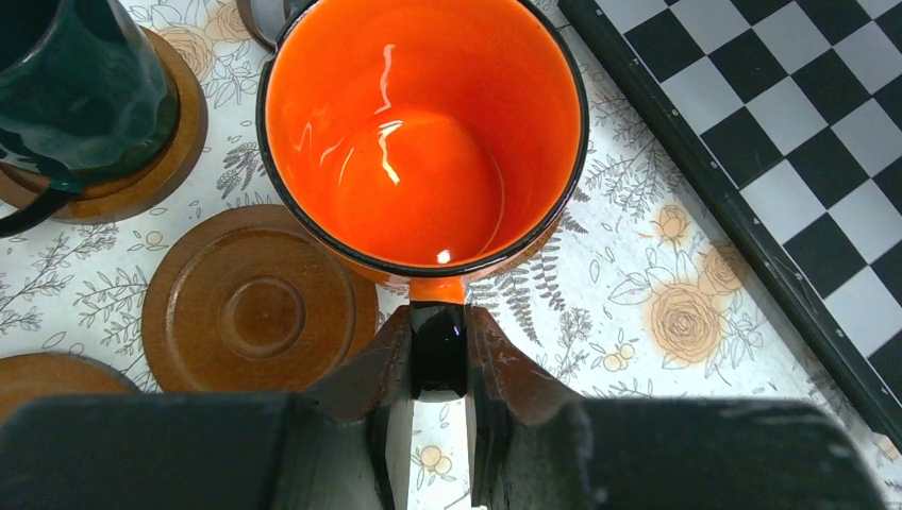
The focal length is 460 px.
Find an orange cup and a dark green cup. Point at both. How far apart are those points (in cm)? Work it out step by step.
Orange cup: at (423, 112), depth ~ 16.6 cm
Dark green cup: at (88, 96), depth ~ 17.2 cm
Difference in the image plane ~ 12.9 cm
Depth difference = 17.2 - 16.6 = 0.6 cm
Total distance = sqrt(difference in the image plane**2 + depth difference**2) = sqrt(12.9**2 + 0.6**2) = 12.9 cm
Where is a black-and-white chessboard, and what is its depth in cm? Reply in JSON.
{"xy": [759, 80], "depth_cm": 25.7}
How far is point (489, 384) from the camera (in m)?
0.081
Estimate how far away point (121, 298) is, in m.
0.223
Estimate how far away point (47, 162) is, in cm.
18.7
